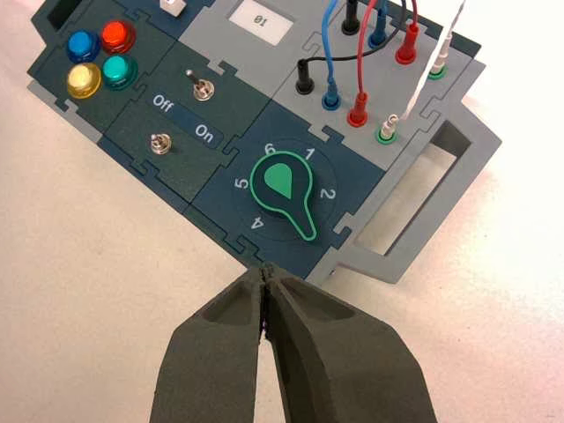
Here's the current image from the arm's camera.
how wide would u say the small round red domed button @ [118, 34] is
A) 5.7 centimeters
B) 1.5 centimeters
C) 3.0 centimeters
D) 0.8 centimeters
Answer: C
Range to the small round red domed button @ [118, 34]?
A) 7.7 centimeters
B) 31.9 centimeters
C) 65.0 centimeters
D) 15.6 centimeters
Answer: B
